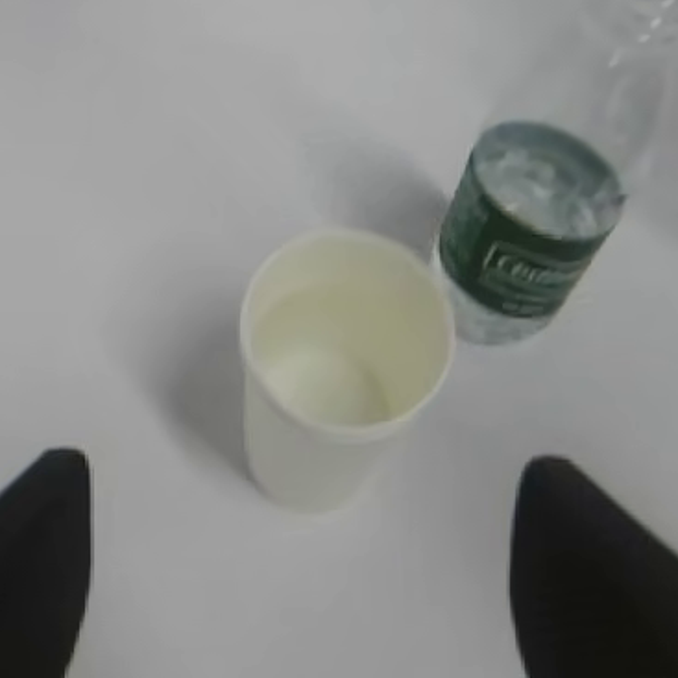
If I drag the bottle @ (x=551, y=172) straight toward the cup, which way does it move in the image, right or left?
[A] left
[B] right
[A] left
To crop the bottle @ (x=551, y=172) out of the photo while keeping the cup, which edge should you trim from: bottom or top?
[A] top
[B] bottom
[A] top
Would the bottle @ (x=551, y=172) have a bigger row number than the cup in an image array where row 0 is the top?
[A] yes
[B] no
[B] no
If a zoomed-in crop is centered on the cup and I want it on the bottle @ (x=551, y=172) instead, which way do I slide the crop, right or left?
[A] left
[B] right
[B] right
